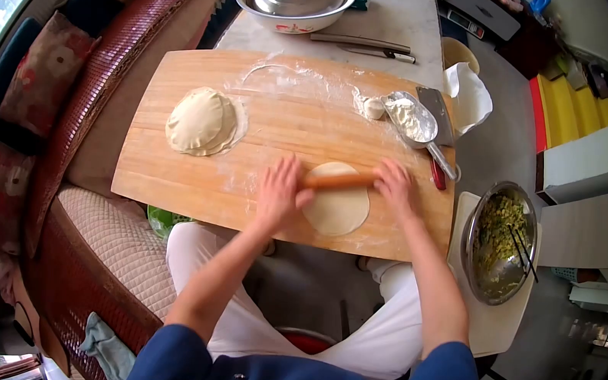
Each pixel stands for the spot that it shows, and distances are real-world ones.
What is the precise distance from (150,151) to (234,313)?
469 mm

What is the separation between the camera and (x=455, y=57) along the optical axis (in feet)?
2.68

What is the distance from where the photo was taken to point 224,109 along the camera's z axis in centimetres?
54.1

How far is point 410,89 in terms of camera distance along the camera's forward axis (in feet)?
1.91

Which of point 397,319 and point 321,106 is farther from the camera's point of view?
point 321,106

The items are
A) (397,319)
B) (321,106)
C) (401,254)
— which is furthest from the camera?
(321,106)

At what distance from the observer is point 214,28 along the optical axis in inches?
40.06

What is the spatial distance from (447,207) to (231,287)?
0.53 m

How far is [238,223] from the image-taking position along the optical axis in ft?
1.66

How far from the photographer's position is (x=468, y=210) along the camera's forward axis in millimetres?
556

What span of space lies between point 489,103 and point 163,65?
111.2 cm

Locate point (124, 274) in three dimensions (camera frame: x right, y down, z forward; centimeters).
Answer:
(-54.6, 26.1, 53.4)

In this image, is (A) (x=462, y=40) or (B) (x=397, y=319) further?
(A) (x=462, y=40)

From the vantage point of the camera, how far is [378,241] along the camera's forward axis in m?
0.51

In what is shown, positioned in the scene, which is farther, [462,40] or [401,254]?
[462,40]

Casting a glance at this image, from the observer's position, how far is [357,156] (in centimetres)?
54.1

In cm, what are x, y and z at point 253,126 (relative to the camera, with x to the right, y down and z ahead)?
(-12.5, -15.5, 55.7)

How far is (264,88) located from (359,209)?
39.1cm

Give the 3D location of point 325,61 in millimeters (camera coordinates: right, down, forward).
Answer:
(64, -374, 612)

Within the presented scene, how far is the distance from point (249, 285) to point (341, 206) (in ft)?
2.06

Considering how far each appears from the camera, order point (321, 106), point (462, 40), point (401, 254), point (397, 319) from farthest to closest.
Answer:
point (462, 40)
point (321, 106)
point (401, 254)
point (397, 319)

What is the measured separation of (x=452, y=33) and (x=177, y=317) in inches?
80.51

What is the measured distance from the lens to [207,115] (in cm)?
52.3
